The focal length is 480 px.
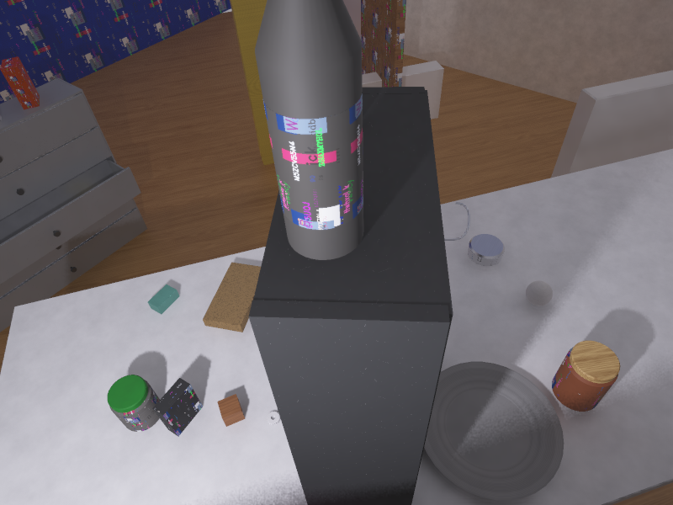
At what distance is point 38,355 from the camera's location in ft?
3.515

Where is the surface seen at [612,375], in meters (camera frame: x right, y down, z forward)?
(0.480, 0.215, 0.839)

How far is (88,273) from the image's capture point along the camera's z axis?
2430 millimetres

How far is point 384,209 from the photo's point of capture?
1.626 feet

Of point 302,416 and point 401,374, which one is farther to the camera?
point 302,416

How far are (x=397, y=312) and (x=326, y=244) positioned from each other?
89 mm

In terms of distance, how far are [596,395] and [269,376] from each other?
2.200 feet

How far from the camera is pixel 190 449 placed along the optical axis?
0.912 meters

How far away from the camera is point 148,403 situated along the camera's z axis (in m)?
0.903

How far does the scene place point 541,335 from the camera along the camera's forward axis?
1.043 metres

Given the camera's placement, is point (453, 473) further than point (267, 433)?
No

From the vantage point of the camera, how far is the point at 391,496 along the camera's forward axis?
2.439ft

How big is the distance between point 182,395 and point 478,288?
692 millimetres

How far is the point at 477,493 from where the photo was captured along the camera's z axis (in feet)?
2.683

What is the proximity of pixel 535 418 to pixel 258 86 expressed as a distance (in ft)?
7.306

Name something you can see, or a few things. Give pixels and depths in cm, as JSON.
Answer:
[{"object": "jar", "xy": [133, 402], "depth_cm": 87.8}, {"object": "ball", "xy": [539, 293], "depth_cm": 105.8}, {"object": "can", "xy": [485, 250], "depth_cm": 117.2}, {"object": "plate", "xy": [493, 432], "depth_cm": 90.2}]

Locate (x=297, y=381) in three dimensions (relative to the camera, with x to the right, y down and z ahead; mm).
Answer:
(-40, 132, 492)

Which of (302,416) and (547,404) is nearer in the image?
(302,416)
